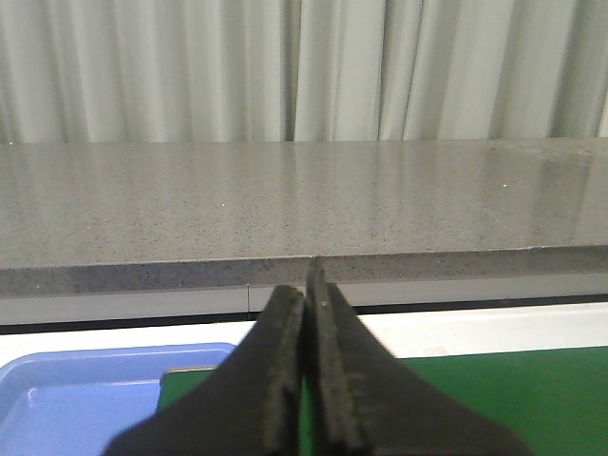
Query: Measure how far point <57, 340> and the blue tray at <66, 400> are from each other.
Result: Roughly 11.7 cm
Query: I'd like to know which is nearer the camera: point <57, 340> or the blue tray at <66, 400>.
Result: The blue tray at <66, 400>
Query: How far away does point <366, 228> sit from the point where this was shot?
Result: Roughly 67.4 cm
Query: depth of point <113, 273>
Result: Roughly 58.2 cm
Query: Depth reading at point <106, 286>?
Result: Roughly 58.8 cm
Query: Tell me the distance between point <106, 286> and point <113, 273>.
Result: Roughly 2.1 cm
